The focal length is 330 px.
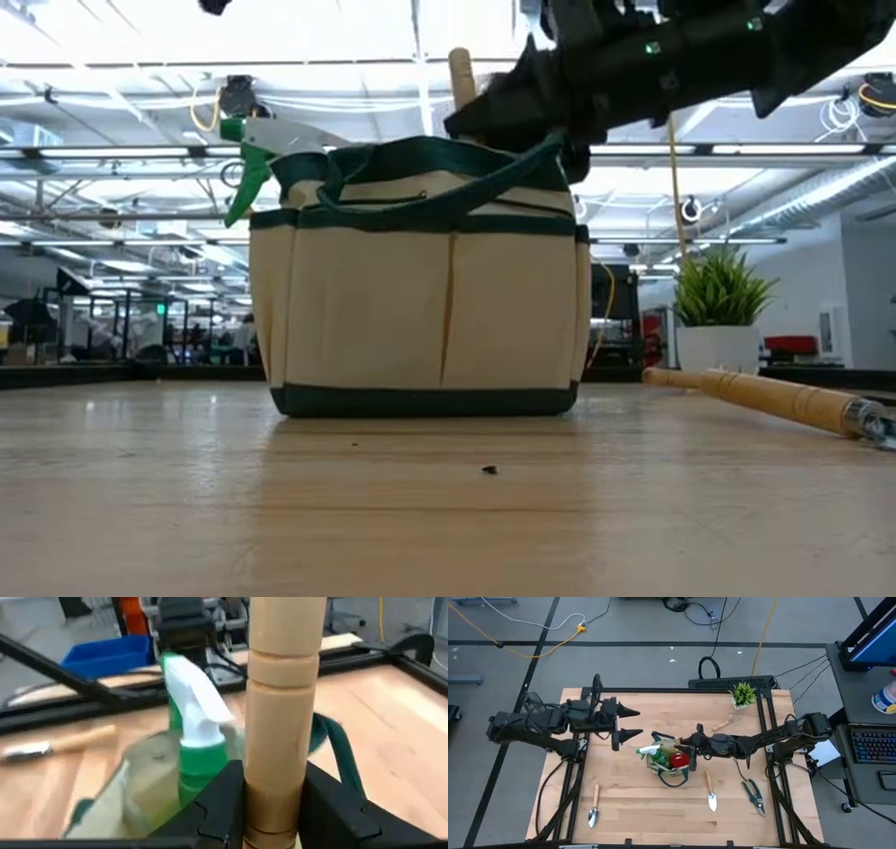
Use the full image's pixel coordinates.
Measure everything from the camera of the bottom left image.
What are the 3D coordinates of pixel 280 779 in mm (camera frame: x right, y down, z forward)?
(14, 14, 81)

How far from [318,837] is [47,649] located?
388.9cm

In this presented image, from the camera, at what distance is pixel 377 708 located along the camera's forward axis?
0.47 m

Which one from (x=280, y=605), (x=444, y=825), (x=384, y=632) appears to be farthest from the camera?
(x=384, y=632)

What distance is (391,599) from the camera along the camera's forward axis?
12.406 feet

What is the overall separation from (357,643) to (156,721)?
418 mm

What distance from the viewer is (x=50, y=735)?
51.2 centimetres

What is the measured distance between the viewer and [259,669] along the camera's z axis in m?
0.07

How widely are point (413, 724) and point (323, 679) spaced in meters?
0.18

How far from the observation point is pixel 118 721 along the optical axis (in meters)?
0.53

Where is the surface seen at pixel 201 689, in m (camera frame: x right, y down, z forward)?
(-0.013, -0.020, 0.194)

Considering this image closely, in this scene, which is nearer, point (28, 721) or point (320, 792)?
point (320, 792)

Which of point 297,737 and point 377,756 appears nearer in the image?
point 297,737

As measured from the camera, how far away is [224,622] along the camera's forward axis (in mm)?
2098

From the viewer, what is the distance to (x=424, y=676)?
1.699 ft

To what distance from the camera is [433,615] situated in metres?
2.61

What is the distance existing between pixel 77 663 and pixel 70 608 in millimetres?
2390
